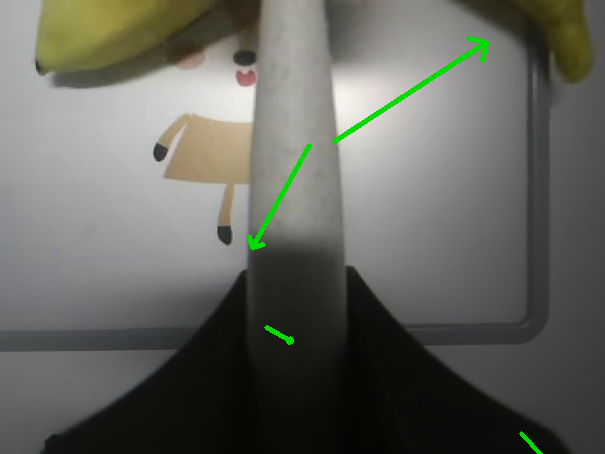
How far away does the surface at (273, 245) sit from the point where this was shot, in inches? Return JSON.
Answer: {"result_in": 3.4}
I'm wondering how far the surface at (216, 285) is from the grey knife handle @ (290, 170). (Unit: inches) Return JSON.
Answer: {"result_in": 3.9}
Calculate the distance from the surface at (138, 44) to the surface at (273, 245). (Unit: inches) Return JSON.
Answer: {"result_in": 4.3}
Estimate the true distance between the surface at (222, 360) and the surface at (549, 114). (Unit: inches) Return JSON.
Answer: {"result_in": 5.9}
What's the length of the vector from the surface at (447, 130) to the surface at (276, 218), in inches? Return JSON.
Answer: {"result_in": 4.2}
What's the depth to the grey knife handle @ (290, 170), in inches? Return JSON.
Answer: {"result_in": 3.5}
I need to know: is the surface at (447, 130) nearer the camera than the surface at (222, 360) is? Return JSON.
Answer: {"result": false}
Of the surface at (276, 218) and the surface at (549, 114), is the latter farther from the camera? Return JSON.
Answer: {"result": true}
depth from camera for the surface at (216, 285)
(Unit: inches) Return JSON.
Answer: {"result_in": 6.9}
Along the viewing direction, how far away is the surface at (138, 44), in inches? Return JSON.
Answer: {"result_in": 6.3}
